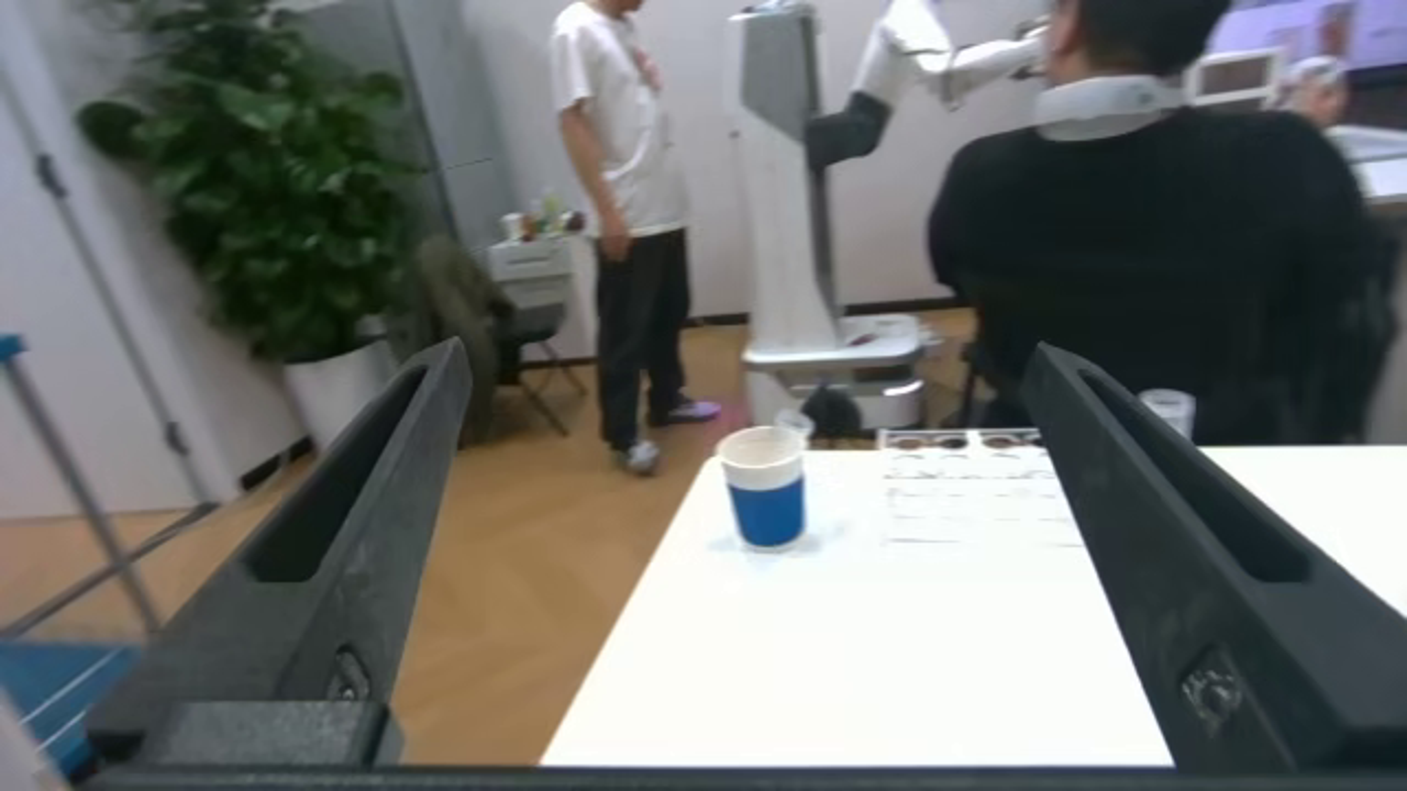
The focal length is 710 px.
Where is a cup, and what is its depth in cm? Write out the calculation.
Position in the image: (763, 451)
Endpoints: (761, 429), (761, 546)
Apparent size = 546 − 429 = 117 px
Physical size ≈ 10.2 cm
Distance = focal length × physical size ÷ apparent size = 710 × 10.2 ÷ 117 = 61.9 cm
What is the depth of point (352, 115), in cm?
263.8
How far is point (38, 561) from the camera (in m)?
2.45
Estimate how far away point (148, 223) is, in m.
2.36
